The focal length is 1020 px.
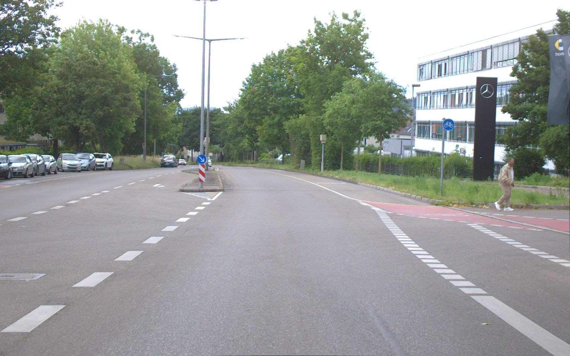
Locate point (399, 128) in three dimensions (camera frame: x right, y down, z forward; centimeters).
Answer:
(677, -265, 5931)

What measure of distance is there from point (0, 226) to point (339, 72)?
60351 mm

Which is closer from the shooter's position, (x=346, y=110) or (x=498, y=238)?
(x=498, y=238)

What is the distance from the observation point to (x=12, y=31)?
56986 millimetres

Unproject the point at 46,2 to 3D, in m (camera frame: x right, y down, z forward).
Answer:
(-13.06, -9.43, 56.13)

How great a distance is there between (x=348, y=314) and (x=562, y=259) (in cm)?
674

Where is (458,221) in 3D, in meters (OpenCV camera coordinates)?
(4.33, 1.16, 25.05)

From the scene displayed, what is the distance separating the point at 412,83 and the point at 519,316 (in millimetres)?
49874

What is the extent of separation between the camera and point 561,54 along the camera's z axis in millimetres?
48553

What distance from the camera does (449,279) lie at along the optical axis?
1270 cm

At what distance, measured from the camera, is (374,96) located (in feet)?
196

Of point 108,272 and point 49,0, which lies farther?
point 49,0

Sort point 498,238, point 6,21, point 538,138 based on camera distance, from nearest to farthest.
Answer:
point 498,238, point 6,21, point 538,138

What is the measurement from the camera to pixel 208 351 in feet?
25.9

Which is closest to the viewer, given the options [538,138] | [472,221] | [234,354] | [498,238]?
[234,354]

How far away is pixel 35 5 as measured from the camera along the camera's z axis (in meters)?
57.1

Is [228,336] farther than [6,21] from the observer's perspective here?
No

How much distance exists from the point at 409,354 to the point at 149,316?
274cm

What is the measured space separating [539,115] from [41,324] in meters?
50.0

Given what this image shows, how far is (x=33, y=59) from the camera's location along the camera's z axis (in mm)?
58514

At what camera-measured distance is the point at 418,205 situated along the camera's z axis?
32.4 m

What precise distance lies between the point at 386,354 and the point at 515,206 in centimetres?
2279

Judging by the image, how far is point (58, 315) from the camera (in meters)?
9.48
